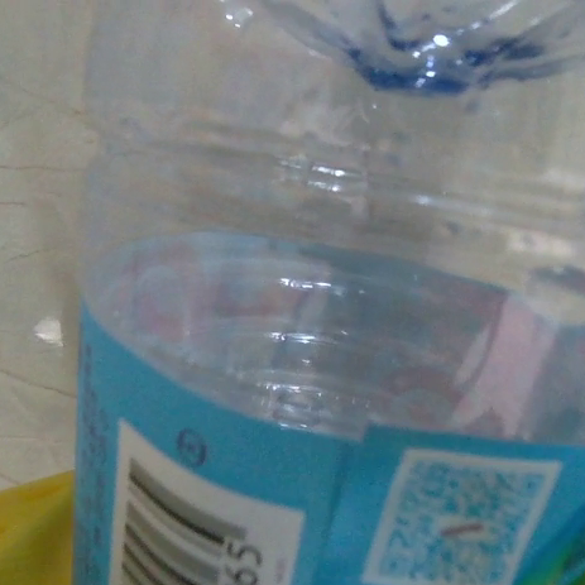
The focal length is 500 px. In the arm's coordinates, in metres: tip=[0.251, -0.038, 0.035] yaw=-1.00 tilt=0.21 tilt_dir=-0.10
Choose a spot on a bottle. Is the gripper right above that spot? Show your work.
Bottle: pixel (374, 380)
Where the gripper would land: (294, 433)
Error right in the picture ~ 0.017 m
Error up in the picture ~ 0.013 m
Picture right, in the arm's axes = (cos(yaw), sin(yaw)) = (cos(-1.00), sin(-1.00)) = (0.540, -0.841)
Picture up, in the arm's axes = (-sin(yaw), cos(yaw)) = (0.841, 0.540)
Move = error right * picture right + error up * picture up = 0.017 * (0.540, -0.841) + 0.013 * (0.841, 0.540) = (0.020, -0.007) m
New position = tip + move = (0.251, -0.038) + (0.020, -0.007) = (0.271, -0.045) m
Distance to move = sqrt(0.020**2 + (-0.007)**2) = 0.021 m
Lined up (within 0.02 m)? 0.021 >= 0.02, so no
